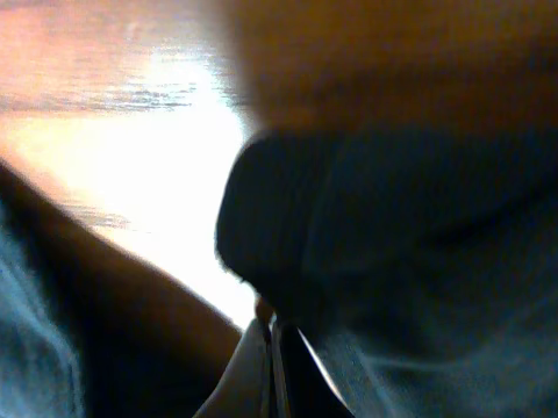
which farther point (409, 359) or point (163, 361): point (163, 361)
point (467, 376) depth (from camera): 3.7 in
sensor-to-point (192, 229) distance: 3.2 in
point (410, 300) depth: 3.2 in
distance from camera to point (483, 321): 3.1 in
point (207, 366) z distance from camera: 4.5 in
